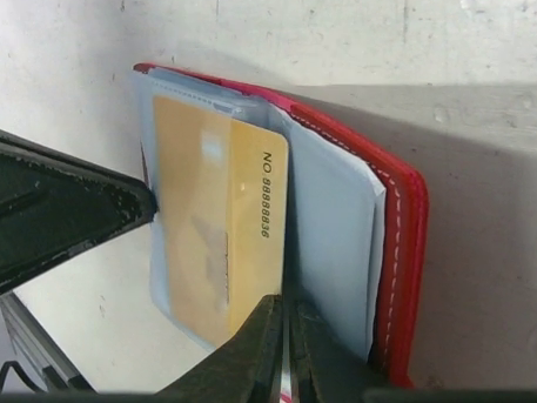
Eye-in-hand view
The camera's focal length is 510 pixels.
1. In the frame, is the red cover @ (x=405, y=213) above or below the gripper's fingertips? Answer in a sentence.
In the frame, the red cover @ (x=405, y=213) is above the gripper's fingertips.
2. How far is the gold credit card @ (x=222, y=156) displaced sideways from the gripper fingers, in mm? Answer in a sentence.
Compared with the fingertips, the gold credit card @ (x=222, y=156) sits off to the side by 19 mm to the left.
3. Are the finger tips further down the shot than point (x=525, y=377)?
No.
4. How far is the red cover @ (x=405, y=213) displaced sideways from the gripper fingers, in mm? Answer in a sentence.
Compared with the fingertips, the red cover @ (x=405, y=213) sits off to the side by 25 mm to the right.
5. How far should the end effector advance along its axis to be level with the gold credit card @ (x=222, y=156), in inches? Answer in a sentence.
In the gripper's forward direction, the gap from the tips to the gold credit card @ (x=222, y=156) measures 1.3 in.
